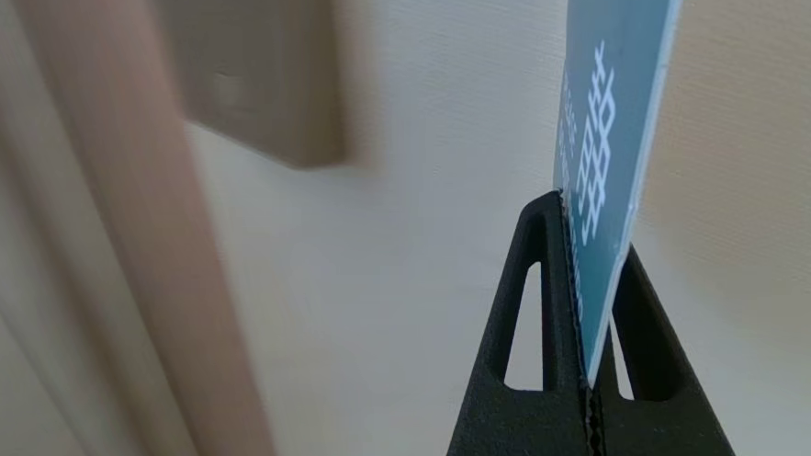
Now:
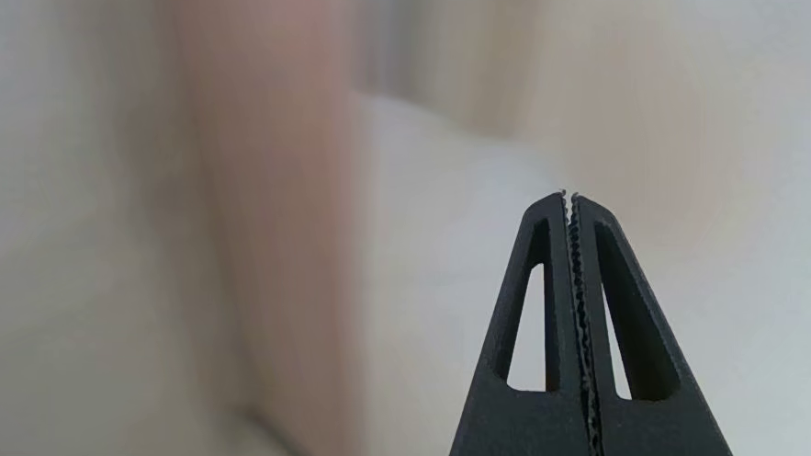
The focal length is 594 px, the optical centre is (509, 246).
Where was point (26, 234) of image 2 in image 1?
out of view
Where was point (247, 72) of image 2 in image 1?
[137, 128]
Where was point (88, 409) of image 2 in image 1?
out of view
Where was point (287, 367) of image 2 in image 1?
out of view
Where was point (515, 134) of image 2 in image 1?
[357, 158]
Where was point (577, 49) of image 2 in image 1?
[396, 0]
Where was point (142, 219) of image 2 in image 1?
[49, 308]
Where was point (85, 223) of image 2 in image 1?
out of view
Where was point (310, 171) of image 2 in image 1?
[215, 241]
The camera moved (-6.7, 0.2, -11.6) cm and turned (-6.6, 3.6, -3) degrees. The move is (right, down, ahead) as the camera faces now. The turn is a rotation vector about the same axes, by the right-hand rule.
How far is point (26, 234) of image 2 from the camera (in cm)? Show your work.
Match in image 1: out of view, so can't triangulate
Estimated depth: about 54.0 cm
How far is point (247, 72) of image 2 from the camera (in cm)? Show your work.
Match in image 1: (137, 128)
Lens distortion: small
Without the rotation = (137, 128) rotated by (6.6, -3.6, 3) degrees = (78, 26)
Shift in x = 78 - 247 = -169 px
Pixels from centre = 78 - 509 = -431 px
Depth = (focal length * move right - pixels from centre * move ahead) / shift = (594 * (-6.7) - (-431) * (-11.6)) / (-169) = (-3979.8 - 4999.6) / (-169) = -8979.4 / (-169) = 53.1 cm
